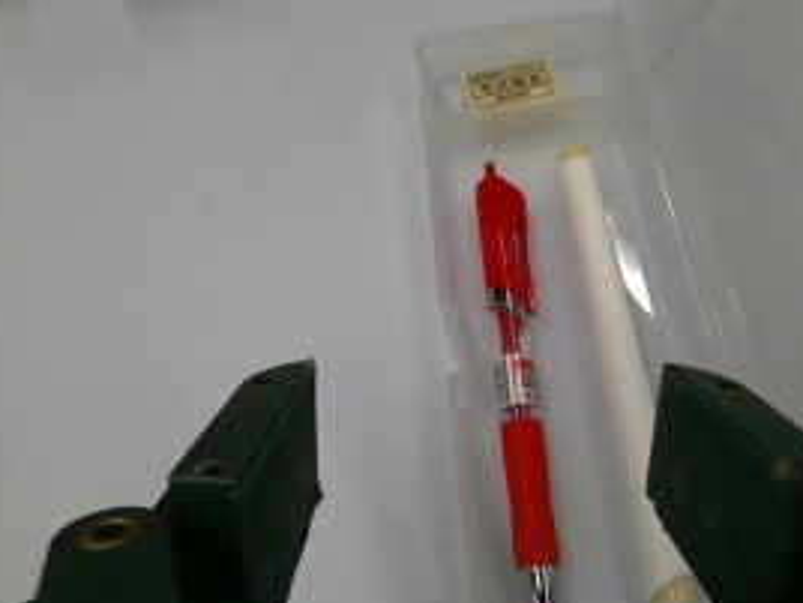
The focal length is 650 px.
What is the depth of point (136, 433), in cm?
20.1
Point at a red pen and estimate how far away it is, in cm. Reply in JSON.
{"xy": [516, 406], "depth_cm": 17.8}
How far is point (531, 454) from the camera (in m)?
0.17
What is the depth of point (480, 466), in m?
0.18
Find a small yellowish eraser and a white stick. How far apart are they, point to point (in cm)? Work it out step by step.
Small yellowish eraser: at (510, 85), depth ≈ 23.2 cm
White stick: at (612, 346), depth ≈ 18.5 cm
Gap in the image plane ≈ 9.7 cm
Depth gap = 23.2 - 18.5 = 4.7 cm
Total distance = √(gap in the image plane² + depth gap²) = √(9.7² + 4.7²) = 10.8 cm
